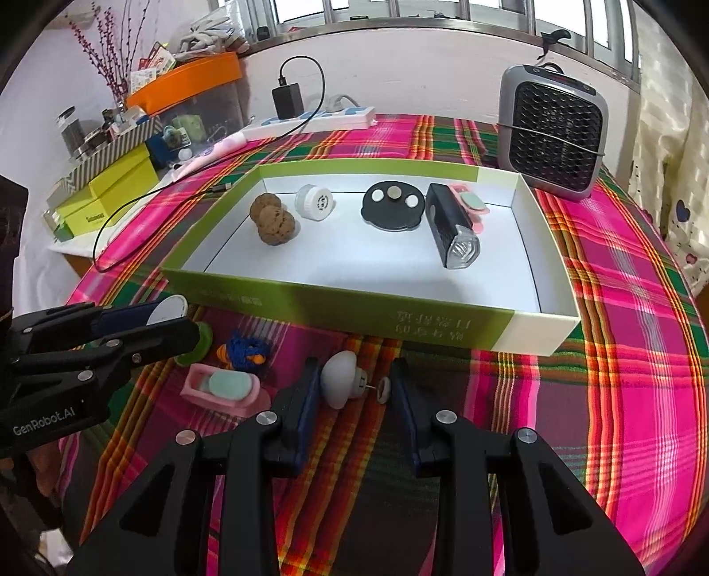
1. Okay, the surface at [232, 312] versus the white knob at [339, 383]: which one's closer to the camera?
Pretty sure it's the white knob at [339, 383].
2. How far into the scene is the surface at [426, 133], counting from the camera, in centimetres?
Its depth is about 34.6 centimetres.
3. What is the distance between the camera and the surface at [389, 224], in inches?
About 7.3 inches from the camera.
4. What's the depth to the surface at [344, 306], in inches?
The camera is 4.9 inches from the surface at [344, 306].
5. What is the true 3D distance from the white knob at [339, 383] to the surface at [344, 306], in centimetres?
It's about 3.6 centimetres.
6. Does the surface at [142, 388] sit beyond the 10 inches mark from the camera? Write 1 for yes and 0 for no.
0
